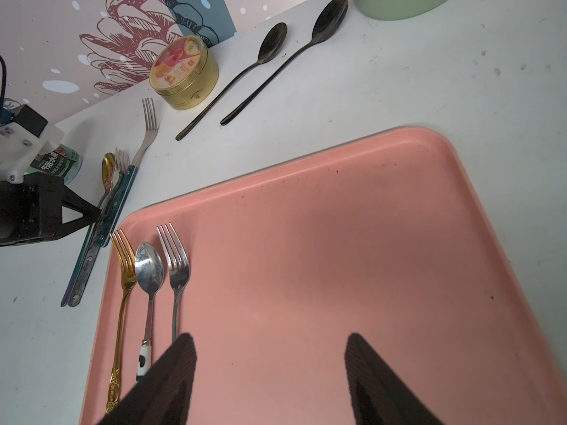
Measured in 3D, the distance from the point at (189, 90) to the point at (339, 326) is 336 mm.
The distance from the camera to the point at (189, 90) comes out to 332 mm.
From the lens, the point at (190, 57) is about 332 mm away.
The depth at the point at (339, 326) is 197 mm.
